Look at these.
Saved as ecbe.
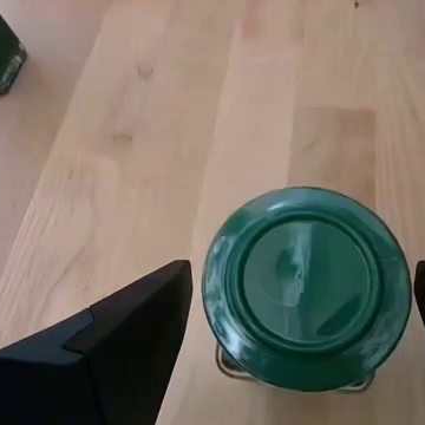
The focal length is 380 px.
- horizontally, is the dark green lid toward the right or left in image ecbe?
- right
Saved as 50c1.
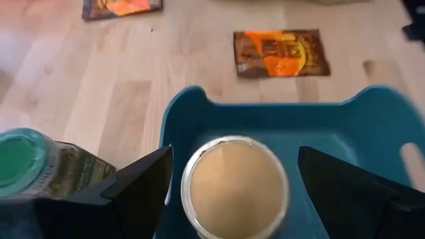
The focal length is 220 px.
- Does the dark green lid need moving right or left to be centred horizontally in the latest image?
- right
